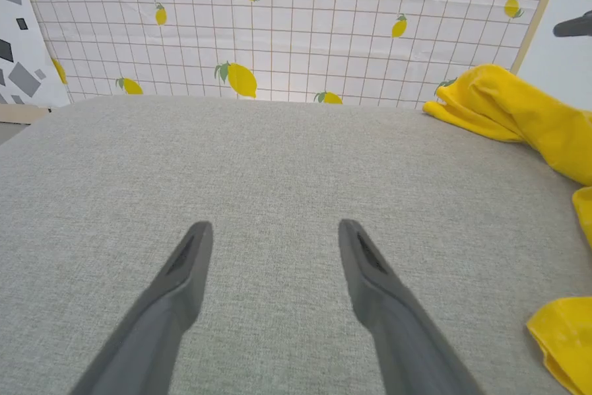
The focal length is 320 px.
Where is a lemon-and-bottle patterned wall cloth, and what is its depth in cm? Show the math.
Location: (363, 43)
Edges: (47, 44), (520, 44)
Size in pixels = 520 - 47 = 473 px
Real size: about 124.0 cm
Distance = focal length * real size / size in pixels = 320 * 124.0 / 473 = 83.9 cm
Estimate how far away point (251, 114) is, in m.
0.362
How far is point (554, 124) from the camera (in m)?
0.266
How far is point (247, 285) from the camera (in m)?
0.185
